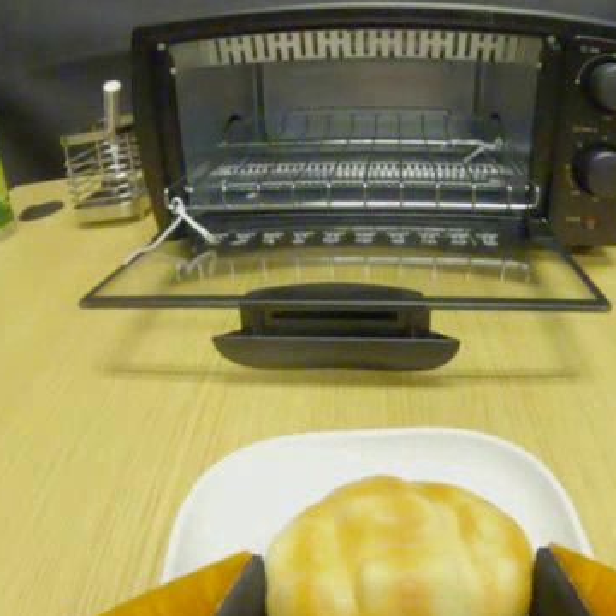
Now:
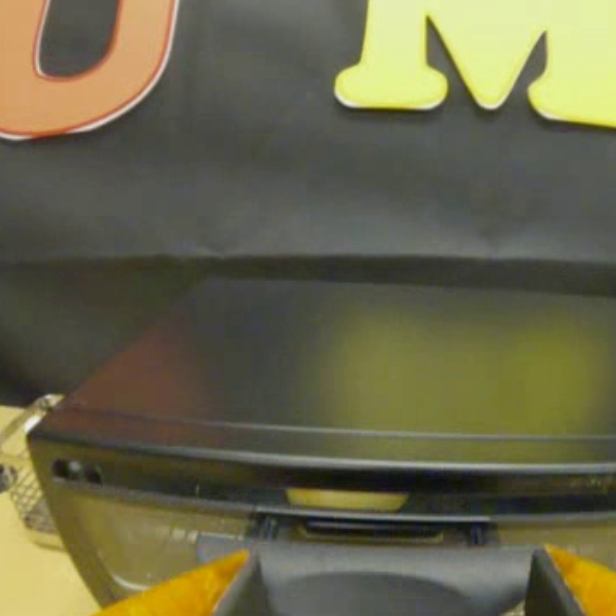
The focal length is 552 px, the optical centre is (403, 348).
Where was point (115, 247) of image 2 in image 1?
hidden
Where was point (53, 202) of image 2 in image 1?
[101, 17]
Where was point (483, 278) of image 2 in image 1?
hidden
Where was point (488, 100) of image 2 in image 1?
out of view
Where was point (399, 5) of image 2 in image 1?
out of view
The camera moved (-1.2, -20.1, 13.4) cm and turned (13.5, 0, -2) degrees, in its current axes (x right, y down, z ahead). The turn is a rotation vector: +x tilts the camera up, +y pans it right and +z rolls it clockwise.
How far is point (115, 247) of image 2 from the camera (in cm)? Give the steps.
In image 1: hidden, so can't triangulate
Depth by eye ≈ 49.5 cm
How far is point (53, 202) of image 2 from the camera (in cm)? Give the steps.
In image 1: (101, 17)
Lens distortion: too large to triangulate
Depth by eye ≈ 46.9 cm
